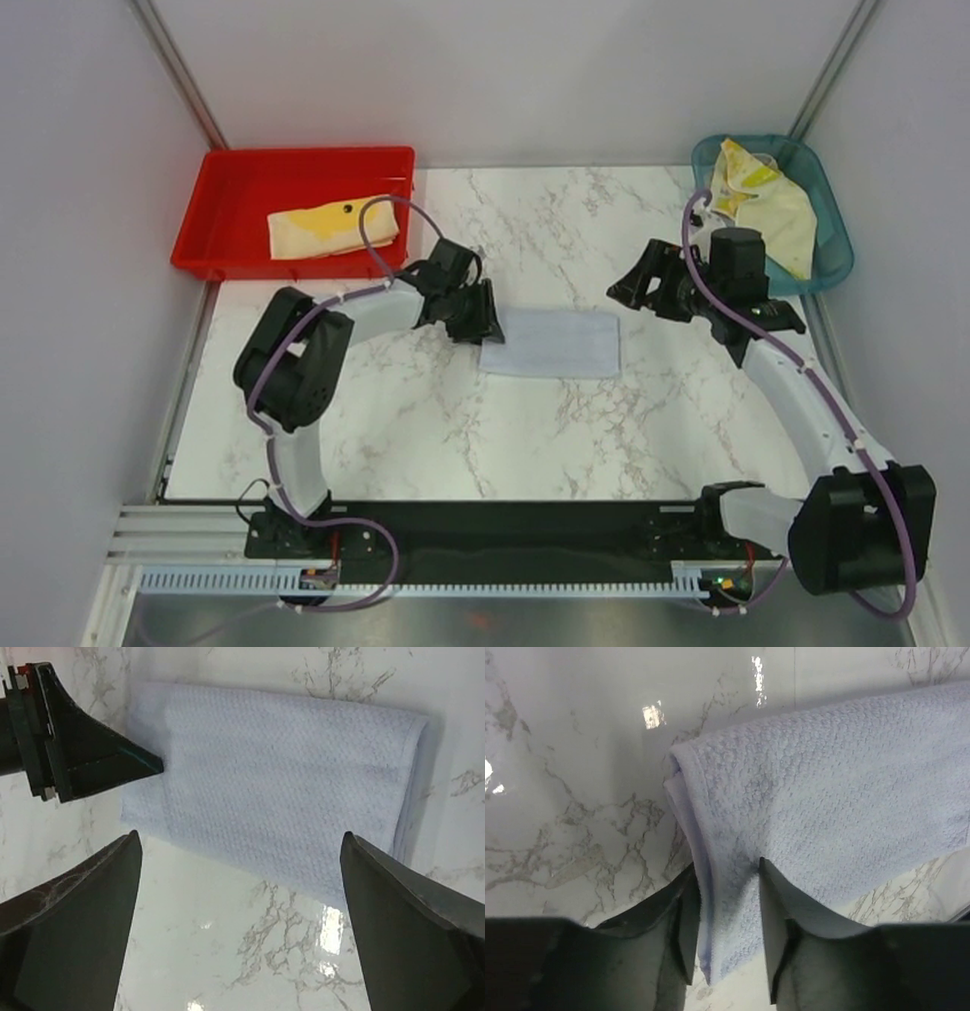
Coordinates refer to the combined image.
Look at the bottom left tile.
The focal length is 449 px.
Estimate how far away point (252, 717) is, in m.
0.336
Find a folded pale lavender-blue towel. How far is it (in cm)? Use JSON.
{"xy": [282, 783], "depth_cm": 33.3}
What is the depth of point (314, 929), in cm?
32.0
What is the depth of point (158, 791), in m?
0.386
